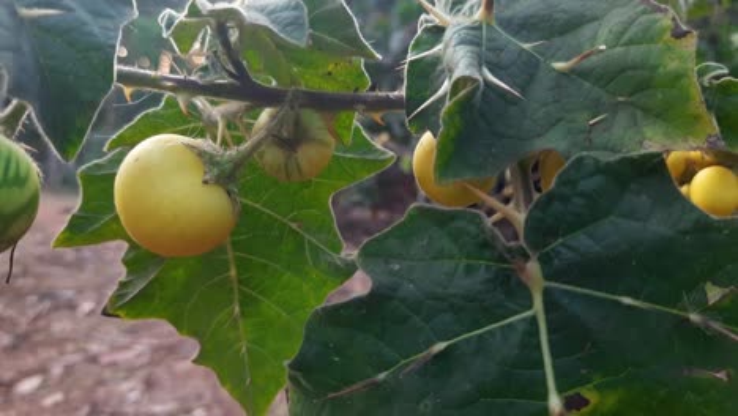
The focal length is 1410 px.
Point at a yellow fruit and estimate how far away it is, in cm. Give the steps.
Position in the image: (171, 199)
Endpoints: (131, 150), (210, 249)
Size in the image = √((210 − 131)² + (249 − 150)²) = 127 px
Actual size ≈ 2.7 cm
Depth = focal length × actual size / size in the image = 1410 × 2.7 / 127 = 30.0 cm
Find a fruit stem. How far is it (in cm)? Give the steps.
Position in the image: (253, 144)
Endpoints: (221, 178), (292, 98)
Size in the image = √((292 − 221)² + (178 − 98)²) = 107 px
Actual size ≈ 2.3 cm
Depth = focal length × actual size / size in the image = 1410 × 2.3 / 107 = 30.3 cm
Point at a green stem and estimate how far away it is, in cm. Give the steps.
Position in the image: (502, 210)
Endpoints: (464, 183), (524, 227)
Size in the image = √((524 − 464)² + (227 − 183)²) = 74 px
Actual size ≈ 1.5 cm
Depth = focal length × actual size / size in the image = 1410 × 1.5 / 74 = 28.6 cm
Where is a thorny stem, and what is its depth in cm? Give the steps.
Position in the image: (257, 92)
Endpoints: (115, 76), (402, 107)
Size in the image = √((402 − 115)² + (107 − 76)²) = 289 px
Actual size ≈ 6.5 cm
Depth = focal length × actual size / size in the image = 1410 × 6.5 / 289 = 31.7 cm
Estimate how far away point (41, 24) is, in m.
0.27
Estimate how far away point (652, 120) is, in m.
0.27
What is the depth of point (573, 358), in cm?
27.2
